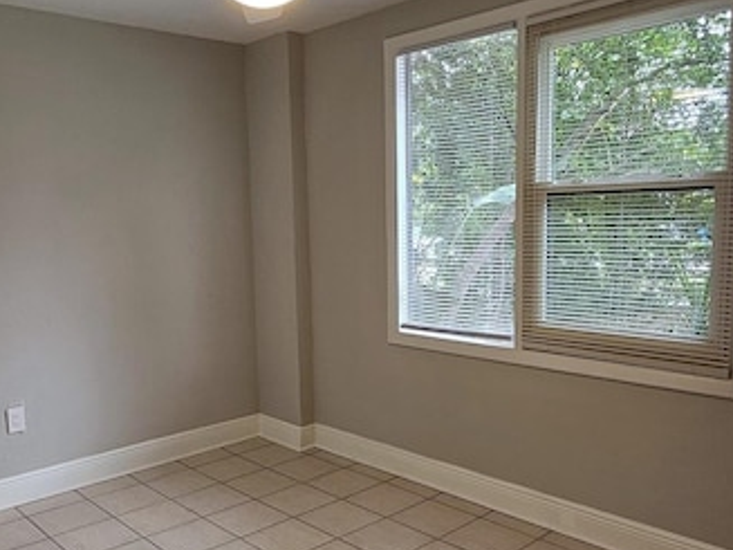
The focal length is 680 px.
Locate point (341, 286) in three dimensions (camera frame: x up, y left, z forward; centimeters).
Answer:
(-7, 15, 387)

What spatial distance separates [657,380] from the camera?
2.65 m

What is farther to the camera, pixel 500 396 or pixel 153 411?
pixel 153 411

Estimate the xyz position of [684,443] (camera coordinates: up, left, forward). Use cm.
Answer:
(-64, -120, 261)

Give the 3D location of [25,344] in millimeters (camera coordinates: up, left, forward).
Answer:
(-351, 1716, 3315)

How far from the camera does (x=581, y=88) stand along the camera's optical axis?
9.35 ft

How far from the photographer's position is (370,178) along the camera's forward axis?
3.63m

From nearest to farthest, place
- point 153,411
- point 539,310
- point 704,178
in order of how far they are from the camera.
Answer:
point 704,178 < point 539,310 < point 153,411

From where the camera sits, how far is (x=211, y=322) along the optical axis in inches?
160

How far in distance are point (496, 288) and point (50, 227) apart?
2.23 meters

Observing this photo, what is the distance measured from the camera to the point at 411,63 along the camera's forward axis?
3474mm

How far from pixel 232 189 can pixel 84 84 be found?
102 cm

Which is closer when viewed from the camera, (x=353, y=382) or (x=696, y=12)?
(x=696, y=12)

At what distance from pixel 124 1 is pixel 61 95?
576 mm

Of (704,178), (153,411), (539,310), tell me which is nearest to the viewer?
(704,178)

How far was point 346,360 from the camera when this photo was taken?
12.7 ft

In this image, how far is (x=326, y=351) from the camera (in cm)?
399

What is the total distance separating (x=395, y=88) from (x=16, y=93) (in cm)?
184

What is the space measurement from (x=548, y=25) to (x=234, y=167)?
6.58 ft

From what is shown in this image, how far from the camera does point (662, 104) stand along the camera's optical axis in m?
2.62

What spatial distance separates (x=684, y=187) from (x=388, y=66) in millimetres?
1574

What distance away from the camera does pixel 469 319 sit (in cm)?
335

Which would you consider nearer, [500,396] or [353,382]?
[500,396]
